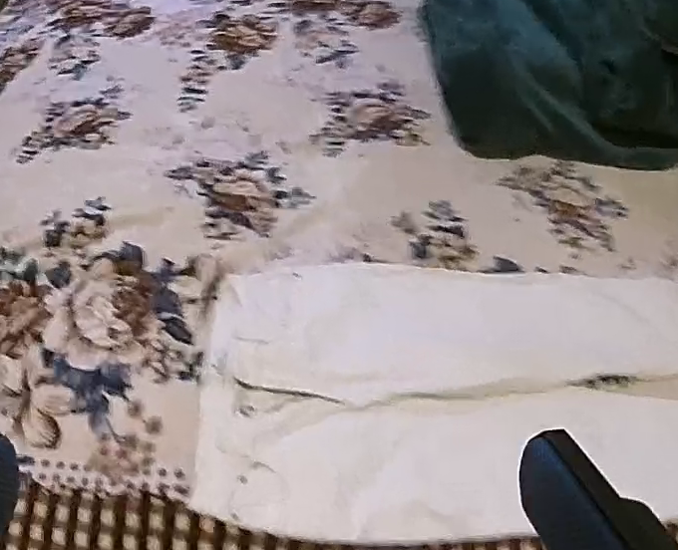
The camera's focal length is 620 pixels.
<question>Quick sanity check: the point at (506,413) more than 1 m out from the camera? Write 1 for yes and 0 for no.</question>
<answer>0</answer>
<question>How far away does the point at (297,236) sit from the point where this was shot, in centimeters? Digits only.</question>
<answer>96.6</answer>
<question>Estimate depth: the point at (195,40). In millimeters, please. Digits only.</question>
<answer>1293</answer>
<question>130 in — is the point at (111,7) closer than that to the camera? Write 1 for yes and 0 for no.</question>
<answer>1</answer>
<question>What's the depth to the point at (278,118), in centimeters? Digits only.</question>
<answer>114.0</answer>
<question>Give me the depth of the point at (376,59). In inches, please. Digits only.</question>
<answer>50.2</answer>
